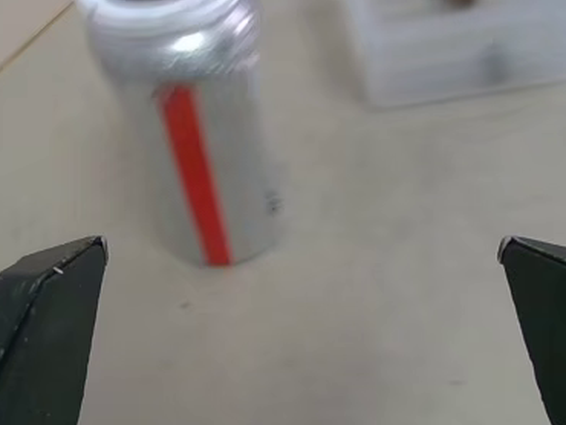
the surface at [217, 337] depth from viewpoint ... 20.3 centimeters
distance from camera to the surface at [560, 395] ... 8.6 centimeters
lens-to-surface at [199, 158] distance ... 18.2 centimeters
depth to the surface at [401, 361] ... 19.1 centimeters
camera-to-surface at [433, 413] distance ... 17.7 centimeters
